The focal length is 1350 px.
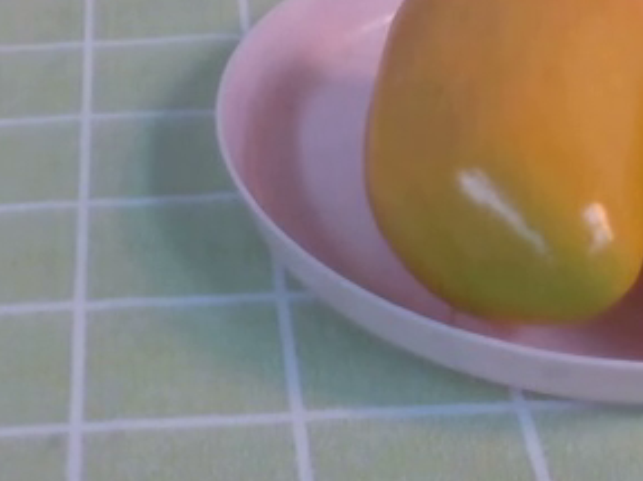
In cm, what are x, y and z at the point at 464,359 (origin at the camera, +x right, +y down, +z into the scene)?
(3.0, 2.5, 28.6)

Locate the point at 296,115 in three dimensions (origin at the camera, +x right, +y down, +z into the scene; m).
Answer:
(-0.007, -0.034, 0.373)

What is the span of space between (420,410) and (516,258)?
0.041 metres

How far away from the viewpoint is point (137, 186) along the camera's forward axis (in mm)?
351

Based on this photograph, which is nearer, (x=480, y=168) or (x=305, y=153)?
(x=480, y=168)

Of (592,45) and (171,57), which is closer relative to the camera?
(592,45)

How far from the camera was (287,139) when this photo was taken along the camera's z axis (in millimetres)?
363

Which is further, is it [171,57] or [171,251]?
[171,57]

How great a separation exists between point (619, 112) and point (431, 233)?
46mm

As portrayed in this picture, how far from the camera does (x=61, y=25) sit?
415 mm

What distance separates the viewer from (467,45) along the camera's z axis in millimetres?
298

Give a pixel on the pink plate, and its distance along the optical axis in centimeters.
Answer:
[261,135], 35.7 centimeters

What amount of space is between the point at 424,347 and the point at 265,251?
5.8 centimetres

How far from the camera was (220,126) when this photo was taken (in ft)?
1.109

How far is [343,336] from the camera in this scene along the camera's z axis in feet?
1.012

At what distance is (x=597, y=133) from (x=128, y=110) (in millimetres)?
146

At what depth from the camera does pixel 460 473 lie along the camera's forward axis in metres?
0.278

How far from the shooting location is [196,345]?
0.306 metres
